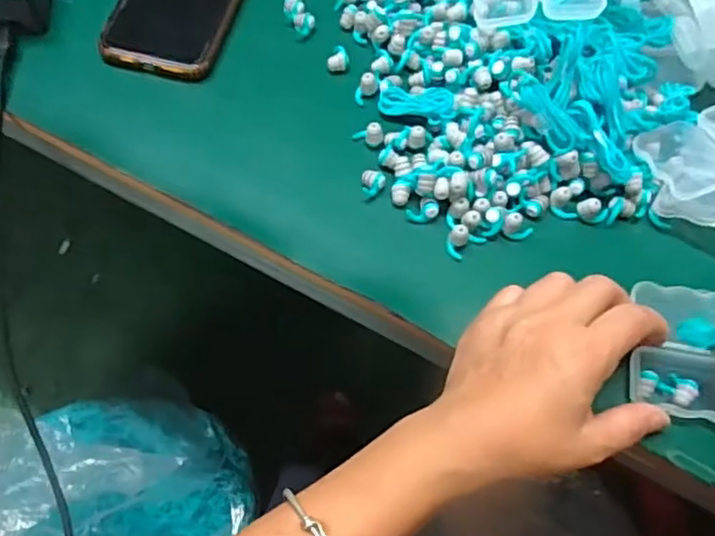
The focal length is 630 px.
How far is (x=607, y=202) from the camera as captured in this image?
41.1 centimetres

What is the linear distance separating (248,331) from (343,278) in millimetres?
716

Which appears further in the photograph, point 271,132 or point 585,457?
point 271,132

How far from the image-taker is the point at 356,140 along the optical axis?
42.6 cm

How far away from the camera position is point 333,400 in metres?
1.029

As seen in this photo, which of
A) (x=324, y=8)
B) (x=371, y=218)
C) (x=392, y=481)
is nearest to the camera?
(x=392, y=481)

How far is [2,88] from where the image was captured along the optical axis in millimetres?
425

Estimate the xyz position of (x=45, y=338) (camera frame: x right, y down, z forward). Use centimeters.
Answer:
(-56.7, 12.9, 109.3)

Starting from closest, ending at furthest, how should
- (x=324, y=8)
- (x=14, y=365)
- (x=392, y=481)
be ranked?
1. (x=392, y=481)
2. (x=324, y=8)
3. (x=14, y=365)

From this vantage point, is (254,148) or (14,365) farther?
(14,365)

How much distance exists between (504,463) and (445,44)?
0.895 ft

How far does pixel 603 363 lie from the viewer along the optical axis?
0.307 m

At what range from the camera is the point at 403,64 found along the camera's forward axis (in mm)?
450

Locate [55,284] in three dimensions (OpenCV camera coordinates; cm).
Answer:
(-56.6, 3.4, 114.3)

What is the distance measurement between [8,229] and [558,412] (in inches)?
43.85

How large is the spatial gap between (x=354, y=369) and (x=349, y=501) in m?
0.758

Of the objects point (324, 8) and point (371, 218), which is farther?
point (324, 8)

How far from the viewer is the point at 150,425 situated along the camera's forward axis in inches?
31.39

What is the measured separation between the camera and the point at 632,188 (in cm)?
40.4

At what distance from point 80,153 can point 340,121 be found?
0.173m

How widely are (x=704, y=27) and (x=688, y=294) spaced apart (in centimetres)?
16.0

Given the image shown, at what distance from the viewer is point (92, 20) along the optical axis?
0.470m

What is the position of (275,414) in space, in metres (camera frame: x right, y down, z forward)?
(-0.139, 0.249, 1.027)
